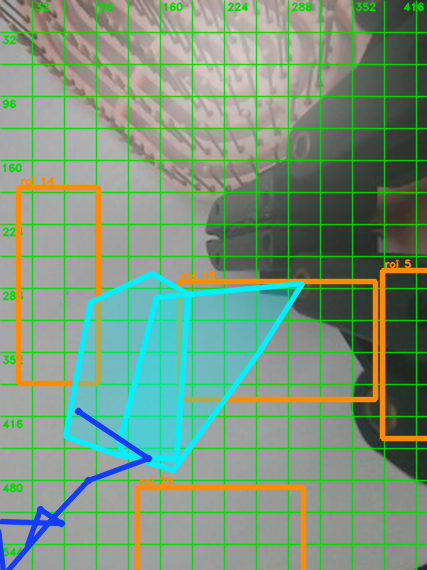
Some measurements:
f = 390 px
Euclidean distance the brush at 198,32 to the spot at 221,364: 10.9 cm.
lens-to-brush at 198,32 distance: 12.5 cm.
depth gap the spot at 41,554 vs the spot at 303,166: 6.6 cm.
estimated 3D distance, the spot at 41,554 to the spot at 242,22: 18.8 cm.
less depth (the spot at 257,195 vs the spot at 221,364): The spot at 257,195.
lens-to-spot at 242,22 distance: 12.3 cm.
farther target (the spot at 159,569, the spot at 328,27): The spot at 159,569.
